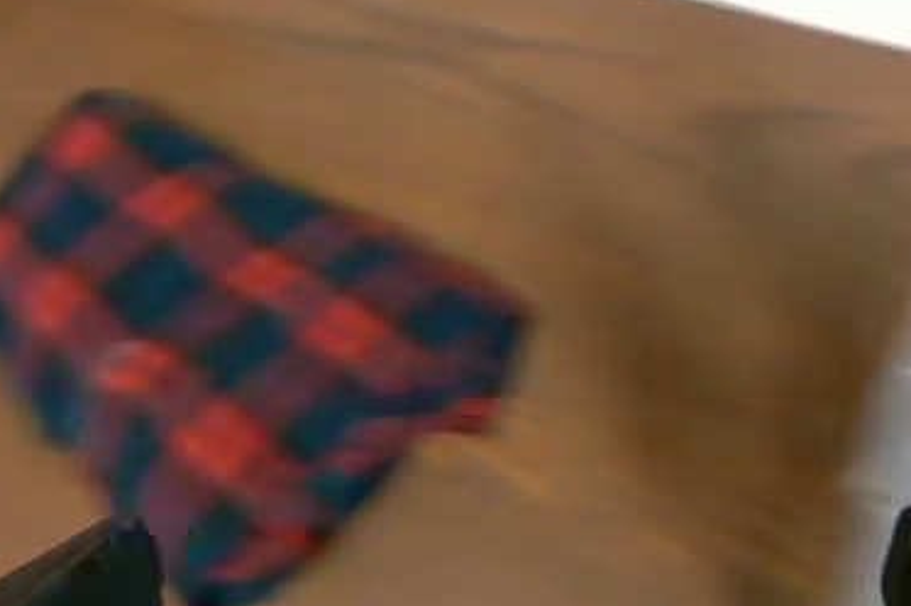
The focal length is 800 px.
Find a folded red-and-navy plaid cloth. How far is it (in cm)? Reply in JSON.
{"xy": [230, 360], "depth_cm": 38.0}
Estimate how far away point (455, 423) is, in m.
0.406
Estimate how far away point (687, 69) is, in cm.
50.4
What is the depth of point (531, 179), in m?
0.474
